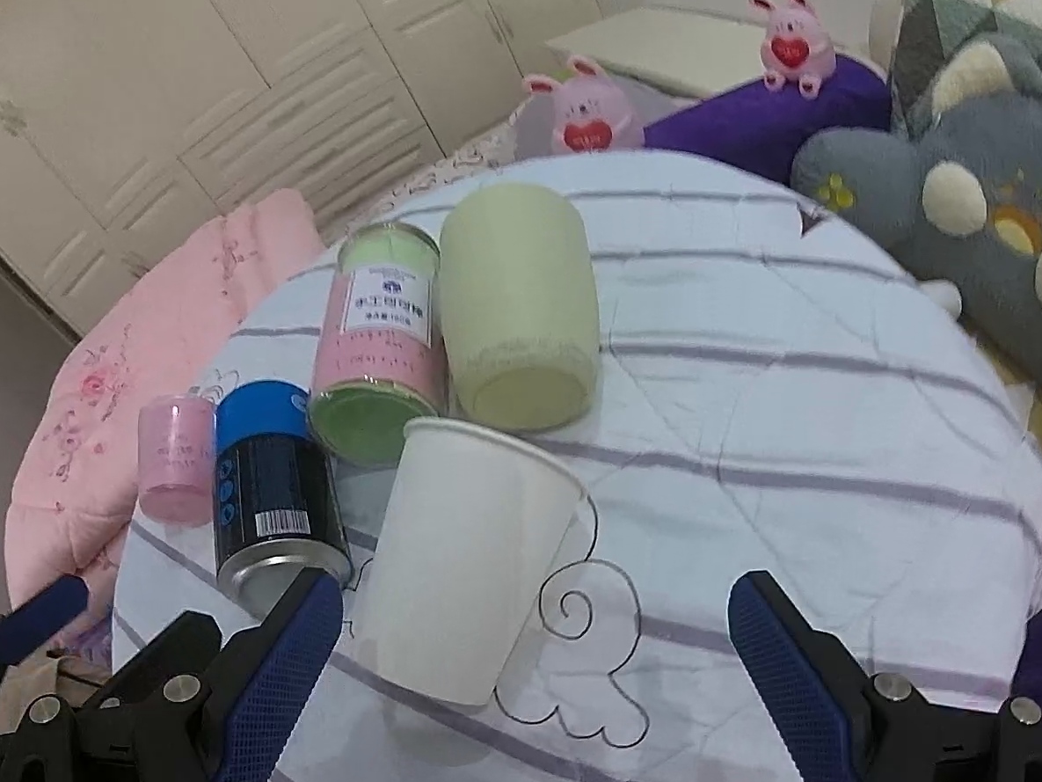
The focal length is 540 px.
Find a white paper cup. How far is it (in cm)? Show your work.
Pixel: (480, 506)
Edges: (380, 536), (538, 589)
Size in pixels = sqrt((538 - 380)^2 + (589 - 536)^2) = 167 px
Real size: about 5.6 cm
Distance from the camera = focal length * real size / size in pixels = 540 * 5.6 / 167 = 18.1 cm
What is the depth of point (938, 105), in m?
0.448
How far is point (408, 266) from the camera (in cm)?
28.0
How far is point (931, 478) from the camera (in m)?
0.169
